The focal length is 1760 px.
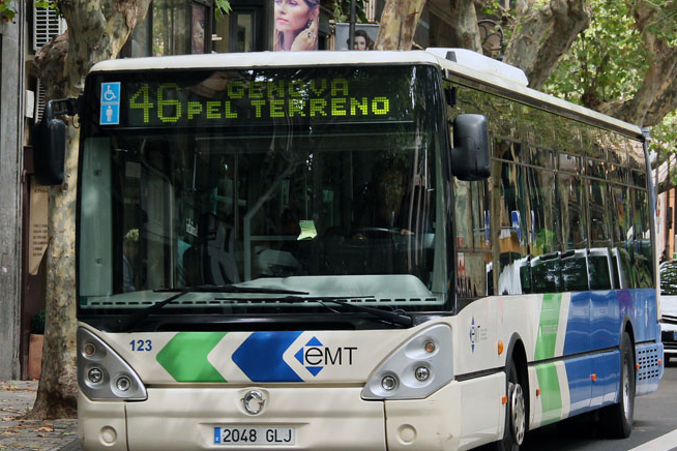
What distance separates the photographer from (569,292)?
1402 cm

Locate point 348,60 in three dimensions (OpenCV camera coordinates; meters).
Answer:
(0.06, -1.02, 10.94)

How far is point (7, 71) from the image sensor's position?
21.2 m

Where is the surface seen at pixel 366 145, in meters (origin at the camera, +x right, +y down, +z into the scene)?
(0.17, -0.49, 10.85)

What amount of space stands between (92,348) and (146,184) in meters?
1.08

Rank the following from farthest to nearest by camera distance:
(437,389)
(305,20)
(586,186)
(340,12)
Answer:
(340,12) → (305,20) → (586,186) → (437,389)

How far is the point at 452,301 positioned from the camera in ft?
35.0

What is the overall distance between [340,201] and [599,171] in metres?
5.39

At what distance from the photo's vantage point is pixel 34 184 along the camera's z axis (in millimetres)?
22605

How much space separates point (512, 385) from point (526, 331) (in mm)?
557

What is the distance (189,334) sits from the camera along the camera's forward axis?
10.8 metres

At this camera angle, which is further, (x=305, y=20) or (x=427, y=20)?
(x=427, y=20)

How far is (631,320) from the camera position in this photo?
16.6m

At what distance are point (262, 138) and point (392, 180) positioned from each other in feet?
2.80

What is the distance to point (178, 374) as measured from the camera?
10.8 metres

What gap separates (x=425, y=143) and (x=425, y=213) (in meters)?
0.45

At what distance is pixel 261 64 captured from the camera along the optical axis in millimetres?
11021

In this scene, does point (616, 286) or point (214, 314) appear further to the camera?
point (616, 286)

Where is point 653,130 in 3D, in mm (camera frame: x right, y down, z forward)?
(8791, -2647, 49535)

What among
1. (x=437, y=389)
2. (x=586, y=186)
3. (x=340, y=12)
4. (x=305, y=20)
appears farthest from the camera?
(x=340, y=12)

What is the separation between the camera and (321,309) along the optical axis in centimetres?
1059

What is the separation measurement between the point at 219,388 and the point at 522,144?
134 inches

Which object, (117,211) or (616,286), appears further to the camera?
(616,286)
